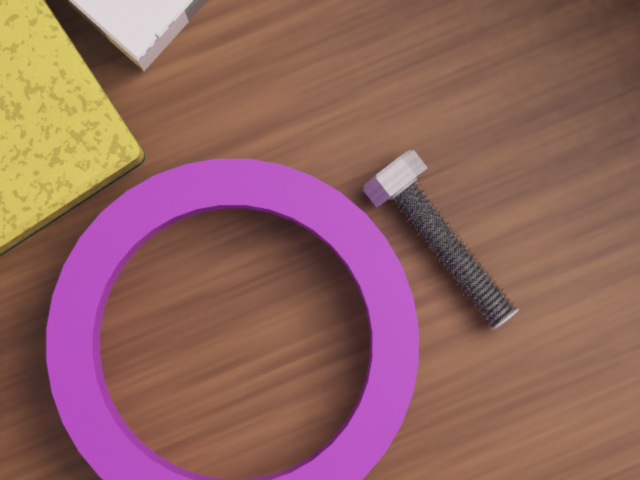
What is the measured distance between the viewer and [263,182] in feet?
2.157

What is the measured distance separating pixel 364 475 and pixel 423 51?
12.1cm

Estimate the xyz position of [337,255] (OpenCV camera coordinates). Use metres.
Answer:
(0.005, 0.004, 0.680)

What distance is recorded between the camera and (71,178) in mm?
653

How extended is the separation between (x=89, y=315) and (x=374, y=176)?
8.7cm

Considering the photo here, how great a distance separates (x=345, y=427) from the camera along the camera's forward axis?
658 millimetres

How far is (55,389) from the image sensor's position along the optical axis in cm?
65.5

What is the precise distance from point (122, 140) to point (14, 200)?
3.3cm

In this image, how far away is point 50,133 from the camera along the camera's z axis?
2.143 ft

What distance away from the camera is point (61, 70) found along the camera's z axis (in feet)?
2.145

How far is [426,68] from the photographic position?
2.240 ft

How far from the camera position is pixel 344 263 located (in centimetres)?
67.7

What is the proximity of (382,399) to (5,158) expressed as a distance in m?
0.121

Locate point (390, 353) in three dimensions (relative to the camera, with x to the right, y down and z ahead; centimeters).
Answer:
(1.9, 3.1, 65.6)
